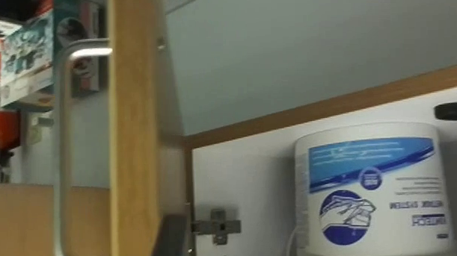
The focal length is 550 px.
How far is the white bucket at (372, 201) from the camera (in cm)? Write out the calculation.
Real span ≈ 16.2 cm
Edge pixels: (295, 226), (450, 211)
Span in the image = √((450 - 295)² + (226 - 211)²) = 156 px
Depth = focal length · real span / span in the image = 550 · 16.2 / 156 = 57.1 cm
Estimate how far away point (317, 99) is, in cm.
94.7
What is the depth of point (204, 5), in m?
1.172
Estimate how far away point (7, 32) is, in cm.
147.2
